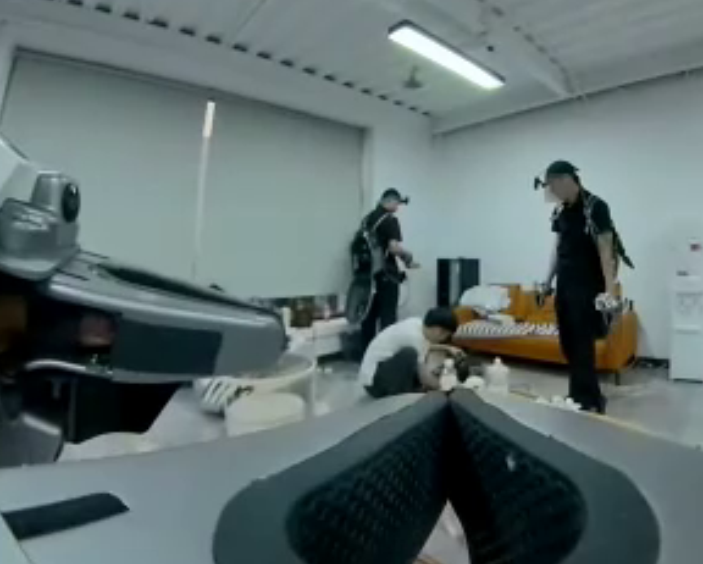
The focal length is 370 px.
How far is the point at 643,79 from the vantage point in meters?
2.21

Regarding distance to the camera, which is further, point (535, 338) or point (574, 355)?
point (535, 338)

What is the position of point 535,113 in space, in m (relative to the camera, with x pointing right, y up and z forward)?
(1.891, 1.762, 3.262)

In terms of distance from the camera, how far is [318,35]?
8.845 ft

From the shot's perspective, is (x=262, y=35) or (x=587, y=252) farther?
(x=262, y=35)

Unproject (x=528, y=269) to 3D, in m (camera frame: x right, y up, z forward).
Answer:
(1.819, 0.088, 3.538)

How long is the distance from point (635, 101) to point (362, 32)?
255.2 cm

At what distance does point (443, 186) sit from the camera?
4373 millimetres

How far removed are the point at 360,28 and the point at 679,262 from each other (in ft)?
10.51

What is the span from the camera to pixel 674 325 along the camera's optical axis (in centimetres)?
217.2

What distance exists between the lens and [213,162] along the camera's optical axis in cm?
333.6

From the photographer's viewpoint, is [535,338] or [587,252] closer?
[587,252]

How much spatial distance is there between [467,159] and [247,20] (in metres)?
2.78

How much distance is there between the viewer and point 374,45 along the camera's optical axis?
2.77m

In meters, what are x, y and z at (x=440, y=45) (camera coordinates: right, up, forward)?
(0.522, 1.544, 2.048)

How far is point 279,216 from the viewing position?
145.97 inches

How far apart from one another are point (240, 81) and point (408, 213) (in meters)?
2.32

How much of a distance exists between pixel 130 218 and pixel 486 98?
3754 mm

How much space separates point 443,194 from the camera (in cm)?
438.2

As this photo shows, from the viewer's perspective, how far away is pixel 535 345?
114.63 inches

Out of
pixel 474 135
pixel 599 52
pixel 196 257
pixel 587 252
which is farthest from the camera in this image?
pixel 474 135

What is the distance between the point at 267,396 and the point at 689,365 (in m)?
3.09

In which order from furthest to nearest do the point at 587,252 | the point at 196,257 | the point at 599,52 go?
the point at 196,257
the point at 599,52
the point at 587,252
